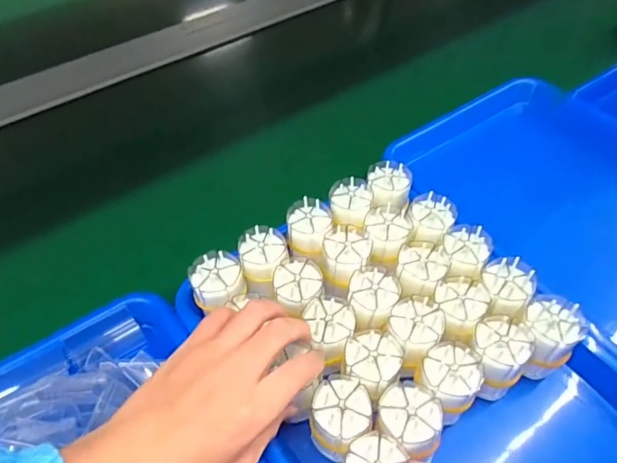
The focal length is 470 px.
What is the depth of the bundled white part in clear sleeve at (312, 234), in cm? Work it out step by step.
Opposite edges: (317, 199), (317, 263)
True size: about 5.4 cm
Size in pixels = 263 - 199 = 64 px
Depth = focal length * true size / size in pixels = 470 * 5.4 / 64 = 39.7 cm
